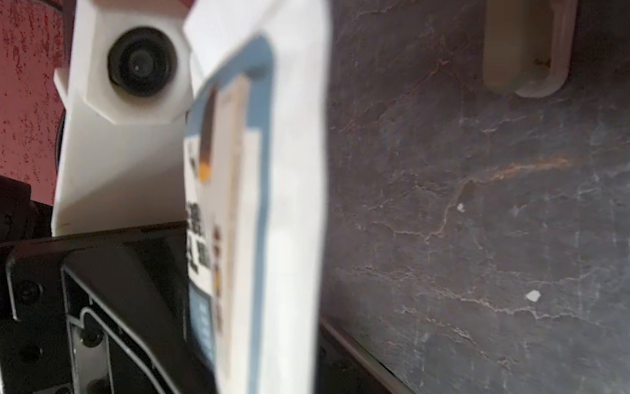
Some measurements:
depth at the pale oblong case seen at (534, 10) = 272 mm
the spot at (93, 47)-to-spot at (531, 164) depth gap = 183 mm
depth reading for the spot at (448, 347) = 348 mm
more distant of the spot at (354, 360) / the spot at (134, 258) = the spot at (354, 360)
